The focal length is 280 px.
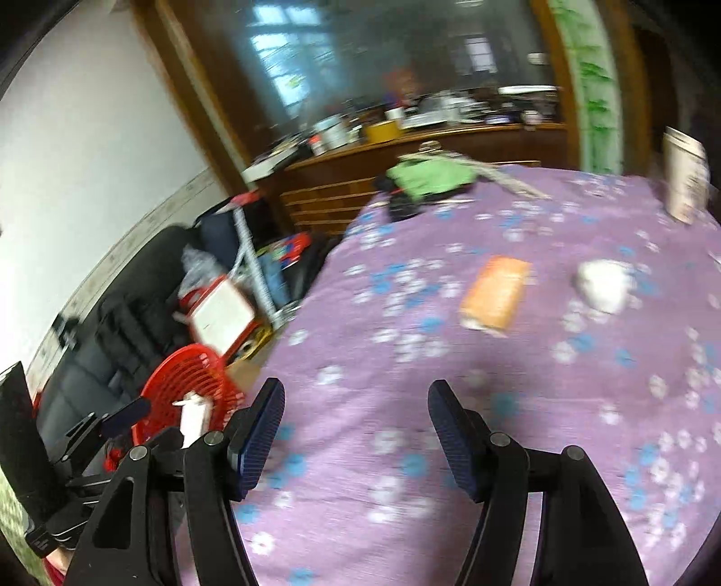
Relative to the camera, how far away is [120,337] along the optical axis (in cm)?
65.6

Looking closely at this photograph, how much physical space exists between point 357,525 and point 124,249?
1.481m

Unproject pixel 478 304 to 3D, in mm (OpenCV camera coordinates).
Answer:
(127, -7, 267)

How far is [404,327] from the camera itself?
0.316m

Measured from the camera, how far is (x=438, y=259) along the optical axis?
1.243 ft

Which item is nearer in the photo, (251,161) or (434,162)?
(434,162)

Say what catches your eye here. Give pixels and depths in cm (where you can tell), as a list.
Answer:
- crumpled white wad (604,284)
- paper cup (685,180)
- orange packet (496,293): 26.7 cm

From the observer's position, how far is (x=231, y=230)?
1004 millimetres

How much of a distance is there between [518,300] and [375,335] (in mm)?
176

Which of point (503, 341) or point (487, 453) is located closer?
point (487, 453)

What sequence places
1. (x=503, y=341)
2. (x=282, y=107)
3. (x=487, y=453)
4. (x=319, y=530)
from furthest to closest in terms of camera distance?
(x=282, y=107)
(x=503, y=341)
(x=319, y=530)
(x=487, y=453)

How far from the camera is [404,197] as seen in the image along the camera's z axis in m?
0.494

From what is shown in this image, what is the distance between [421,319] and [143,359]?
87.5 centimetres

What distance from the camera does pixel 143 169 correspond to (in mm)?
986

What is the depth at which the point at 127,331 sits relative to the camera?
66.1 centimetres

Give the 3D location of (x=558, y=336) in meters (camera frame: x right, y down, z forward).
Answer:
(0.211, 0.026, 0.231)

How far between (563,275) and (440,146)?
1.852ft

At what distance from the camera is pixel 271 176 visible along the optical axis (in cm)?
102.9
